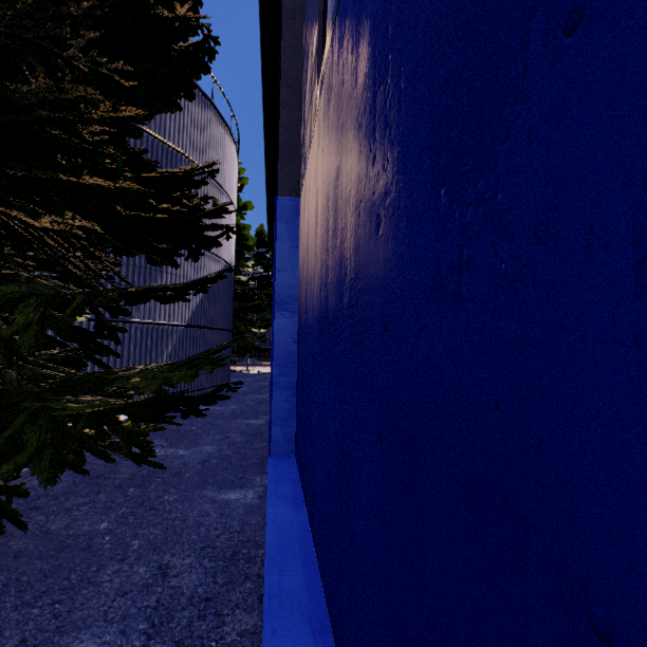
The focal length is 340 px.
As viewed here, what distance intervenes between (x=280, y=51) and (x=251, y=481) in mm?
8228

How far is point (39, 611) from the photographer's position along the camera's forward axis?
2.73m

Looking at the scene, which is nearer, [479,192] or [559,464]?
[559,464]

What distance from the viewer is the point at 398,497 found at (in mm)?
1301

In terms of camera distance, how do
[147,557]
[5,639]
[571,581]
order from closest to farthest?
1. [571,581]
2. [5,639]
3. [147,557]

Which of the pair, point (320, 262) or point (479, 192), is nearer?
point (479, 192)

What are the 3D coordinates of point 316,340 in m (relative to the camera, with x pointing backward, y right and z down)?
(-3.75, -0.08, 0.19)

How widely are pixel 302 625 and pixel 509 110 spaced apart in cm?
333

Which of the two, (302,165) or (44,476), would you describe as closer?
(44,476)

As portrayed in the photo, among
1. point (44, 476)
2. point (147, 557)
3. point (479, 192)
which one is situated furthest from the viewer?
point (147, 557)

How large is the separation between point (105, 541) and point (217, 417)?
6.34 metres

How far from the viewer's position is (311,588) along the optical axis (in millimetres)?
2959

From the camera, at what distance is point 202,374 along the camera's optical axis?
13.3 meters

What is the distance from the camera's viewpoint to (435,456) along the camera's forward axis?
102cm

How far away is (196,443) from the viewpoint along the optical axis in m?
7.31

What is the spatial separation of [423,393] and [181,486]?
5184mm

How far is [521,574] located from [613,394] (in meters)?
0.42

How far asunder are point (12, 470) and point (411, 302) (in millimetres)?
2732

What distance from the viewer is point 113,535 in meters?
3.80

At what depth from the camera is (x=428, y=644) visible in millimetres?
1035

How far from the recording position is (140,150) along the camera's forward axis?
2333mm

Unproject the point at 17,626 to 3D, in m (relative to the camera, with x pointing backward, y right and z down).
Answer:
(-2.59, -2.30, 2.27)

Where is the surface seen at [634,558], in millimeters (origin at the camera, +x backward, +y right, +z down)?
(-461, 420, 317)
